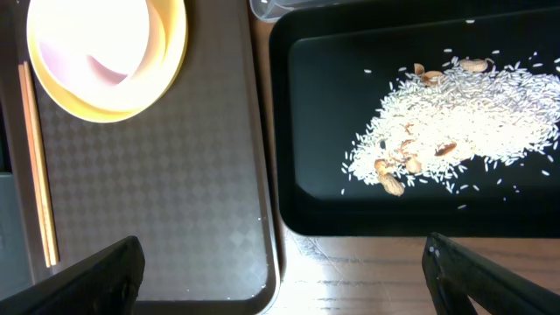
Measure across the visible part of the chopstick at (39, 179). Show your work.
Physical size ≈ 24.1 cm
Endpoints: (23, 63), (52, 265)
Size in the image = √((52 − 23)² + (265 − 63)²) = 204 px
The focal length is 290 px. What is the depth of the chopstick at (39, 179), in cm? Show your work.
Distance = focal length × physical size ÷ size in the image = 290 × 24.1 ÷ 204 = 34.3 cm
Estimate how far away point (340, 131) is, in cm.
26.6
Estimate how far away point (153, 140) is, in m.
0.304
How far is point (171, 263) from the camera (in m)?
0.311
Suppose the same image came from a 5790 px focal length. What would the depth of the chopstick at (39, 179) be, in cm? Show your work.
Distance = focal length × physical size ÷ size in the image = 5790 × 24.1 ÷ 204 = 684.0 cm
